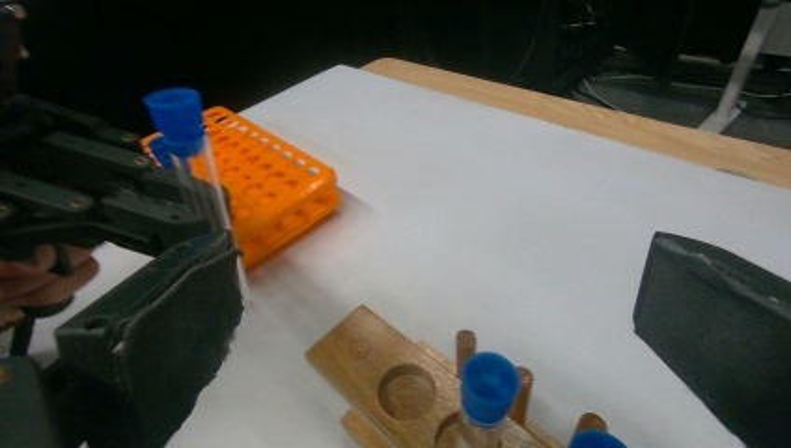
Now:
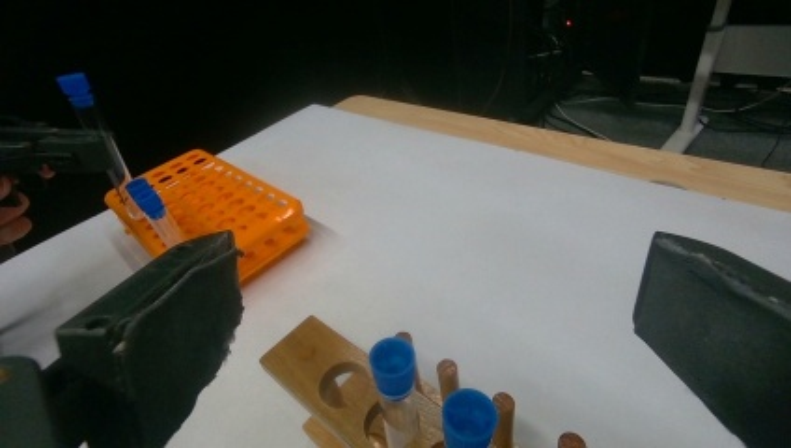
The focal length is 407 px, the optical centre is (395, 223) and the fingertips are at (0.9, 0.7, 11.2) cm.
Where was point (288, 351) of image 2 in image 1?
[338, 346]
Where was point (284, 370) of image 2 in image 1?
[335, 368]
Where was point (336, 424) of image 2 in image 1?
[399, 437]
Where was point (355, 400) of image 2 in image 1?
[420, 411]
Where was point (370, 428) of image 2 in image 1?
[438, 444]
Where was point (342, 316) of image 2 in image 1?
[379, 299]
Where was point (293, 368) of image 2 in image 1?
[346, 367]
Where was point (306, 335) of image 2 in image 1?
[358, 327]
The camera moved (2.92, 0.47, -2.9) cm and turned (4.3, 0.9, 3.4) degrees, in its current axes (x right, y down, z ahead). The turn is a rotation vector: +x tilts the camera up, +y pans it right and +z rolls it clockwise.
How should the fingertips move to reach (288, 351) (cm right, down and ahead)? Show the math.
In image 1: (338, 346)
Lens distortion: small
Corrected for the turn = (338, 346) rotated by (-4.3, -0.9, -3.4) degrees = (338, 384)
Disparity in x = 338 - 288 = 50 px
Pixels from centre = 338 - 395 = -57 px
Depth = (focal length * move right - pixels from centre * move ahead) / disparity = (407 * 2.92 - (-57) * (-2.9)) / 50 = (1188.44 - 165.3) / 50 = 1023.14 / 50 = 20.5 cm
Right of the camera = (x - centre x) * depth / focal length = (288 - 395) * 20.5 / 407 = -5.4 cm
Down from the camera = (y - centre y) * depth / focal length = (351 - 223) * 20.5 / 407 = 6.4 cm
Offset = (right, down, depth) - fingertips = (-5.4, 6.4, 20.5) - (0.9, 0.7, 11.2) = (-6.3, 5.7, 9.3) cm
If I closed now, would that point be between the fingertips? no
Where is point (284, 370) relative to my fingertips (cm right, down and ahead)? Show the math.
In image 1: (335, 368)
Lens distortion: small
Corrected for the turn = (335, 368) rotated by (-4.3, -0.9, -3.4) degrees = (336, 407)
Disparity in x = 336 - 284 = 52 px
Pixels from centre = 336 - 395 = -59 px
Depth = (focal length * move right - pixels from centre * move ahead) / disparity = (407 * 2.92 - (-59) * (-2.9)) / 52 = (1188.44 - 171.1) / 52 = 1017.34 / 52 = 19.6 cm
Right of the camera = (x - centre x) * depth / focal length = (284 - 395) * 19.6 / 407 = -5.3 cm
Down from the camera = (y - centre y) * depth / focal length = (370 - 223) * 19.6 / 407 = 7.1 cm
Offset = (right, down, depth) - fingertips = (-5.3, 7.1, 19.6) - (0.9, 0.7, 11.2) = (-6.2, 6.4, 8.4) cm
If I closed now, would that point be between the fingertips? no
